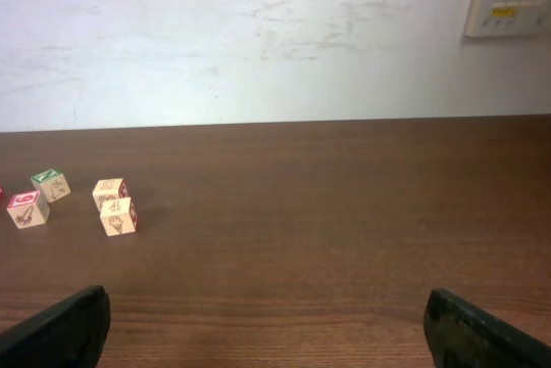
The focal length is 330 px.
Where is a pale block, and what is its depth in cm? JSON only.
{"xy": [117, 213], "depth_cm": 35.9}
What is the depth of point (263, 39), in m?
0.544
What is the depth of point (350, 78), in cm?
58.2
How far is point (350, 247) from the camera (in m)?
0.346
